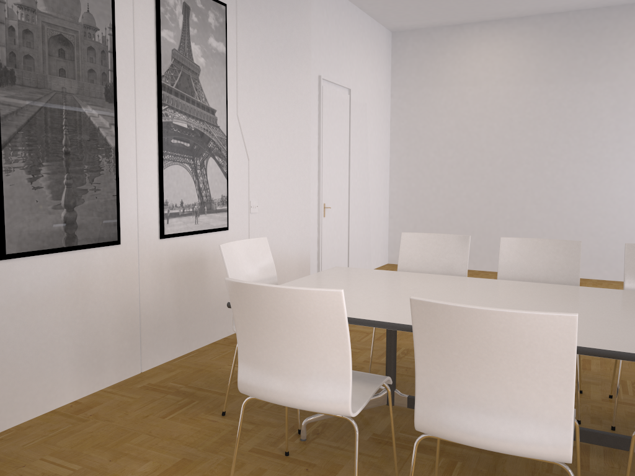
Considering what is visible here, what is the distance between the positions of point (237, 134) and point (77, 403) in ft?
7.74

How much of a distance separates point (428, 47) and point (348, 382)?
23.1 feet

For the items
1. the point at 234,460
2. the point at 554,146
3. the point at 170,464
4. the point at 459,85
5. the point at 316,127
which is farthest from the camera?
the point at 459,85

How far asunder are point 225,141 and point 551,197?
4.96 m

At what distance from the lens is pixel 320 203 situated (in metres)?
6.26

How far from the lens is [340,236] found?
6813mm

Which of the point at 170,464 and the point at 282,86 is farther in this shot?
the point at 282,86

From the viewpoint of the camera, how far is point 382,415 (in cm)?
302

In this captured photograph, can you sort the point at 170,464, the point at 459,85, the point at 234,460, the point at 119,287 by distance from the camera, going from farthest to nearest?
the point at 459,85, the point at 119,287, the point at 170,464, the point at 234,460

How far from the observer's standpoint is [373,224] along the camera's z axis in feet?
25.9

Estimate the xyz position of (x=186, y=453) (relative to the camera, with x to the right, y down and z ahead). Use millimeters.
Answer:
(-617, 1068, 2588)

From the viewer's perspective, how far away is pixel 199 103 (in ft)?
13.3

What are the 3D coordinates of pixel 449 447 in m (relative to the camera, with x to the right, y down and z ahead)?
(0.64, 1.07, 2.66)

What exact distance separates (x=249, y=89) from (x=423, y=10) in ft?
11.9

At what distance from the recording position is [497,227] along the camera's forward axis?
25.5 ft

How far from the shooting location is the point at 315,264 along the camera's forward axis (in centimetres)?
628

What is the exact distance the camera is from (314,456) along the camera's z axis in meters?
2.57

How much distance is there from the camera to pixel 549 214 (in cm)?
745

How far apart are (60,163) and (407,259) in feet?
7.34

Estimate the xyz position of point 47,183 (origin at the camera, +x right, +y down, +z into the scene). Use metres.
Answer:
(-1.45, -0.23, 2.95)

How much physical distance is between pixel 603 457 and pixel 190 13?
3.68 meters

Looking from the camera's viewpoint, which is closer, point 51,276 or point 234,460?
point 234,460

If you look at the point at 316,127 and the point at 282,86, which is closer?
the point at 282,86
